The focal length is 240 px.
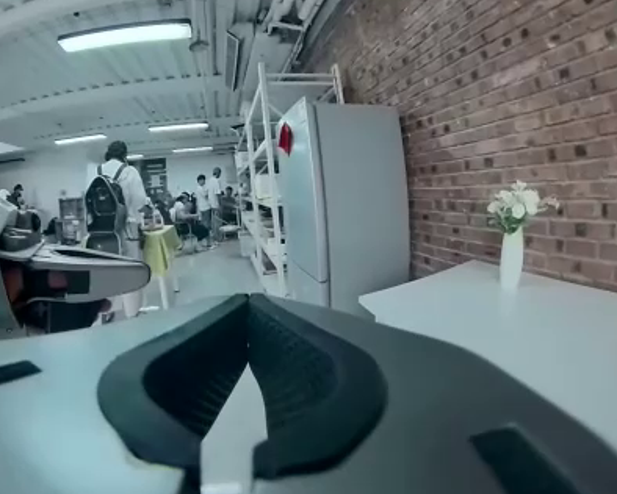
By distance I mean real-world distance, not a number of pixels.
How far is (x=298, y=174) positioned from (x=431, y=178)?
0.68 meters

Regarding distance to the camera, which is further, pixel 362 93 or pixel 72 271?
pixel 362 93

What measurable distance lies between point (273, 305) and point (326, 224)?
39.13 inches

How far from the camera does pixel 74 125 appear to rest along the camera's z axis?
101.58 inches

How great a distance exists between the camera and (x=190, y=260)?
370.5 centimetres

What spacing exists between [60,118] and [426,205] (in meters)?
5.28

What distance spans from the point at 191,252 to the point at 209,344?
443.7 centimetres

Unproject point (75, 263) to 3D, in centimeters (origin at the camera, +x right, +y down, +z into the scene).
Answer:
(-17.5, 2.5, 13.4)

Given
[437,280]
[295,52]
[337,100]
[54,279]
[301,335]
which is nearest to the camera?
[301,335]

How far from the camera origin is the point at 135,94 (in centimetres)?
235.1

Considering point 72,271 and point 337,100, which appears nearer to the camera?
point 72,271

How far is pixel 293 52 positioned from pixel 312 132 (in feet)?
5.71

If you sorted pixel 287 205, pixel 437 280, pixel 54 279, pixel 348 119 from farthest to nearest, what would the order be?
pixel 287 205 → pixel 348 119 → pixel 437 280 → pixel 54 279

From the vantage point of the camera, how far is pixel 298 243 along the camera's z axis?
4.320 ft

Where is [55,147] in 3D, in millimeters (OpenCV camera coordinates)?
(-4724, -1586, 2630)

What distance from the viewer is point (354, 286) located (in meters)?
1.22

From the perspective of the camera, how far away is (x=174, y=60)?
2075 mm

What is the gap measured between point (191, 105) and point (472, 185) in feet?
13.58

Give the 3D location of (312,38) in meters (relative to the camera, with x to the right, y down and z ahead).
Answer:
(0.145, -2.013, 1.790)

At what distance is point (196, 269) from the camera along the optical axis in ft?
10.77

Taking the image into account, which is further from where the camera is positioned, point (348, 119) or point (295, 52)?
point (295, 52)

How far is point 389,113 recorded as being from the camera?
1108mm

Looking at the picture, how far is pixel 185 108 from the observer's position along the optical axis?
129.37 inches
